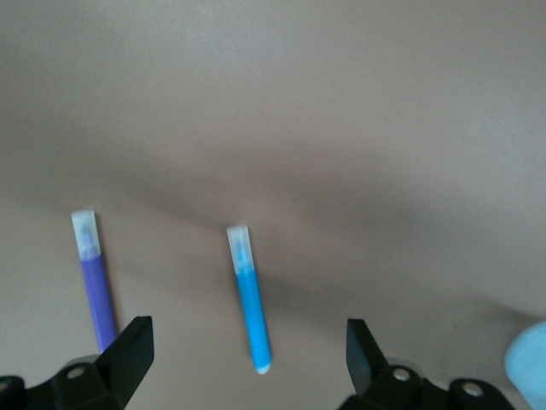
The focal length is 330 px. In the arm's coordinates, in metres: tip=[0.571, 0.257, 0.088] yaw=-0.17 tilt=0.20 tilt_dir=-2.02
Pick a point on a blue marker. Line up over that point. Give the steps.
Blue marker: at (249, 298)
Going straight down, the gripper lands at: (266, 246)
Offset right in the image: about -0.013 m
Offset up in the image: about -0.041 m
Image right, in the arm's axes = (cos(yaw), sin(yaw)) = (cos(-0.17), sin(-0.17)) = (0.986, -0.169)
Image up, in the arm's axes = (-sin(yaw), cos(yaw)) = (0.169, 0.986)
Move = offset right * image right + offset up * image up = -0.013 * (0.986, -0.169) + (-0.041) * (0.169, 0.986) = (-0.020, -0.038) m
Target = tip + move = (0.571, 0.257) + (-0.020, -0.038) = (0.551, 0.219) m
Length of the move = sqrt((-0.020)^2 + (-0.038)^2) = 0.043 m
Already lined up (within 0.02 m)? 0.043 >= 0.02, so no
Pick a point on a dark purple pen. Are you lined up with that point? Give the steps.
Dark purple pen: at (96, 286)
Going straight down, the gripper lands at: (266, 246)
Offset right in the image: about -0.136 m
Offset up in the image: about -0.033 m
Image right, in the arm's axes = (cos(yaw), sin(yaw)) = (cos(-0.17), sin(-0.17)) = (0.986, -0.169)
Image up, in the arm's axes = (-sin(yaw), cos(yaw)) = (0.169, 0.986)
Move = offset right * image right + offset up * image up = -0.136 * (0.986, -0.169) + (-0.033) * (0.169, 0.986) = (-0.140, -0.010) m
Target = tip + move = (0.571, 0.257) + (-0.140, -0.010) = (0.431, 0.247) m
Length of the move = sqrt((-0.140)^2 + (-0.010)^2) = 0.140 m
Lined up (within 0.02 m)? 0.140 >= 0.02, so no
